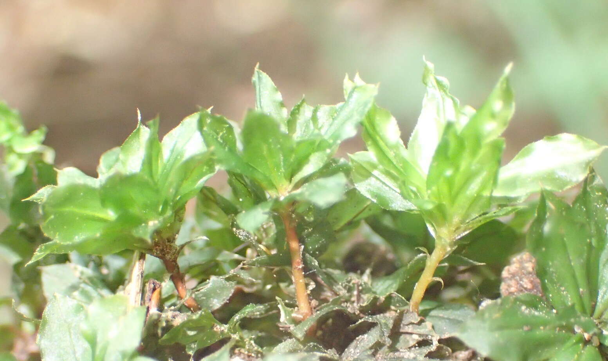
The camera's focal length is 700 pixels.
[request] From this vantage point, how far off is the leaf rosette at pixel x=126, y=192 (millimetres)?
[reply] That's 35 millimetres.
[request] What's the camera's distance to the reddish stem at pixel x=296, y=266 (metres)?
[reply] It's about 0.039 metres away.
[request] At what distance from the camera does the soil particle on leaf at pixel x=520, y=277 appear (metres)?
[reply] 0.043 metres.
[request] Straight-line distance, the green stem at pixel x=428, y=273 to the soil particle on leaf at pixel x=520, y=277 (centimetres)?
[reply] Estimated: 0.8 centimetres.
